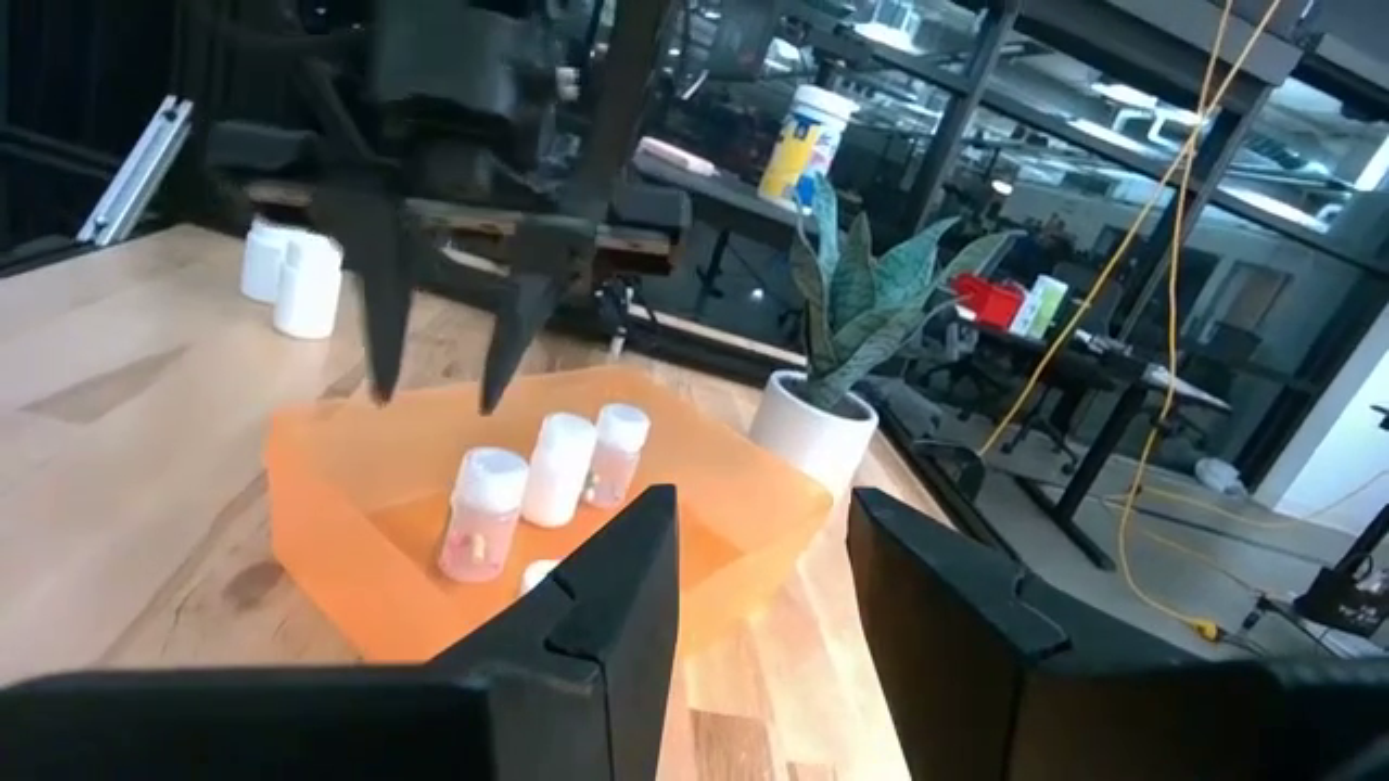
[request] Let me know the depth of the cap located at column 489, row 489.
Options: 21.3 centimetres | 33.1 centimetres | 51.7 centimetres | 80.6 centimetres
[reply] 33.1 centimetres
[request] How wide should I open the fingers to get around the cap located at column 489, row 489?
Options: 2.0 centimetres | 3.1 centimetres
[reply] 3.1 centimetres
[request] Which is the more distant of the white bottle located at column 561, row 456 and the green plant located at column 864, row 291?
Options: the green plant | the white bottle
[reply] the green plant
